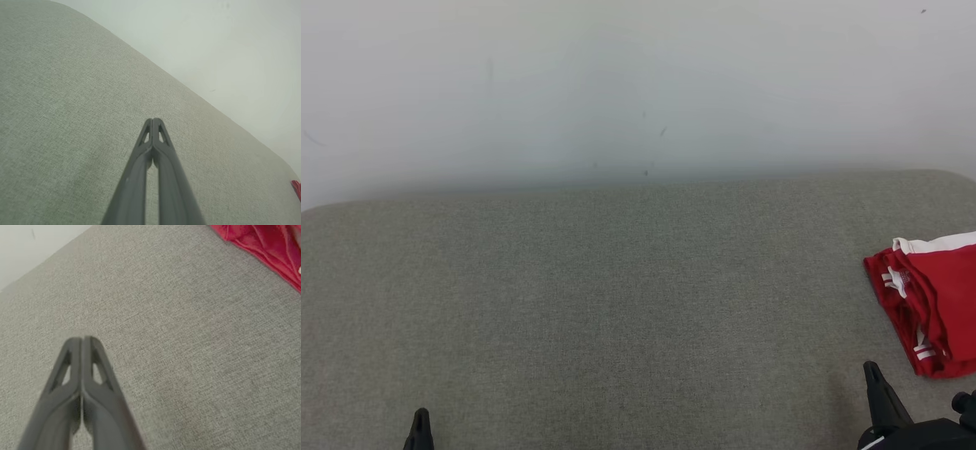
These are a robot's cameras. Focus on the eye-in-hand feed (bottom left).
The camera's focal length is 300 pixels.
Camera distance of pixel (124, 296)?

~0.265 m

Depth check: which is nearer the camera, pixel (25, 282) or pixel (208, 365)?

pixel (208, 365)

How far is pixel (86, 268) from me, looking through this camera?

~0.335 m

